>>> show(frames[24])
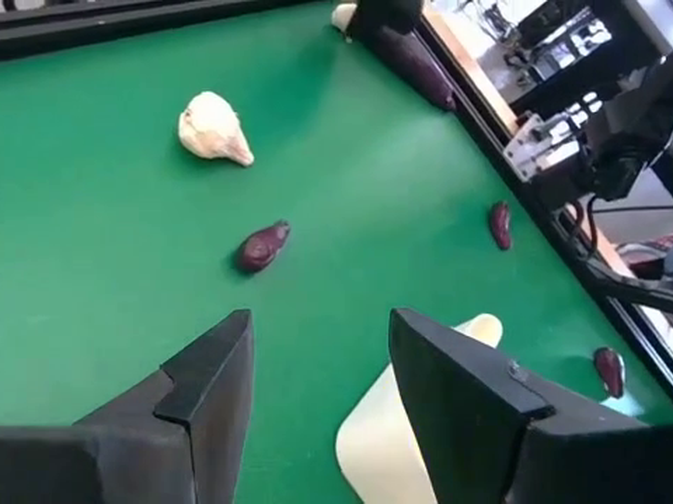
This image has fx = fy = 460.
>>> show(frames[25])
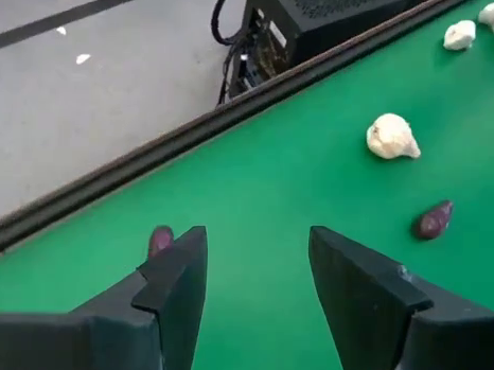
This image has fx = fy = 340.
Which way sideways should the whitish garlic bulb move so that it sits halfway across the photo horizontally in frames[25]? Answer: Left.
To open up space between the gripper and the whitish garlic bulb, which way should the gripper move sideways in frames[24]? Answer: Right.
